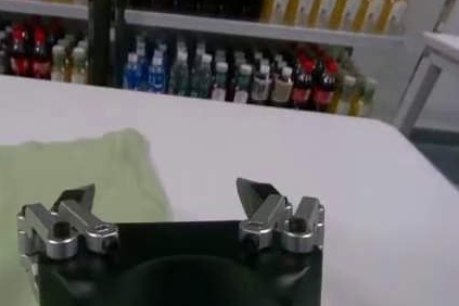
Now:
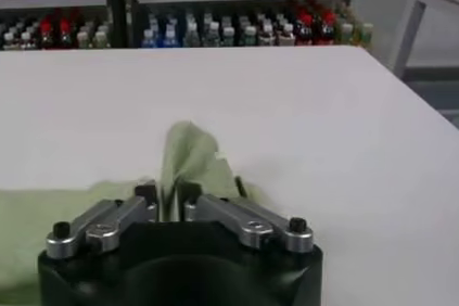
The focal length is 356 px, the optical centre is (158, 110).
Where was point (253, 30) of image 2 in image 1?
[248, 70]
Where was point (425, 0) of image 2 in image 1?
[441, 64]
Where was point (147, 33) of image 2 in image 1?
[131, 56]
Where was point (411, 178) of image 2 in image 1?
out of view
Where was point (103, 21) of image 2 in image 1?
[84, 36]
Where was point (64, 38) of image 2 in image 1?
[37, 49]
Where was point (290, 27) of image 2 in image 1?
[288, 71]
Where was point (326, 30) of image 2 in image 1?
[327, 81]
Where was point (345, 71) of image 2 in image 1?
[378, 163]
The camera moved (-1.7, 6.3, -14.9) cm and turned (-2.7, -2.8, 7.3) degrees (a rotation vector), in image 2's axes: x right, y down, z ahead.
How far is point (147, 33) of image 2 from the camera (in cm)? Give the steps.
In image 1: (131, 56)
Lens distortion: small
With the camera's turn undone = (131, 56) rotated by (2.7, 2.8, -7.3) degrees = (141, 42)
Disparity in y = 42 - 33 = 9 px, too small to triangulate
Depth by eye ≈ 133.1 cm
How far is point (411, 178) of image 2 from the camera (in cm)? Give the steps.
In image 1: out of view, so can't triangulate
Depth by eye ≈ 31.5 cm
